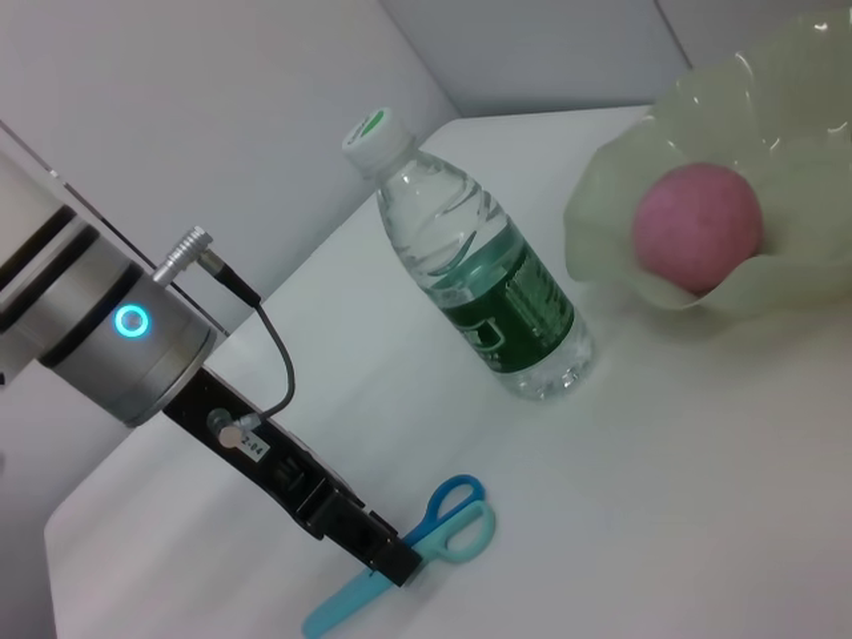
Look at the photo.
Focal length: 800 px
> Nearer to camera: the peach at (695, 226), or the fruit plate at (606, 200)?
peach
> What's the end-to-end length of the bottle at (493, 294) (metres)? A rough figure will do. Leave out the unit.
0.18
